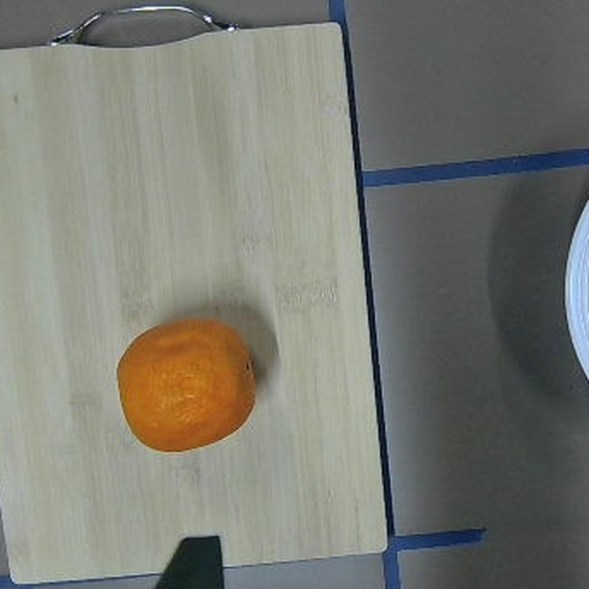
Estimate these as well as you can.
**Question:** How much do the fingers need to go left or right to get in line with the orange? Tell me briefly.
**Answer:** For the orange: 12.7 cm left.

**Question:** Forward gap along the tool axis between gripper tips and the orange? Tell me briefly.
**Answer:** 27.1 cm along the approach axis.

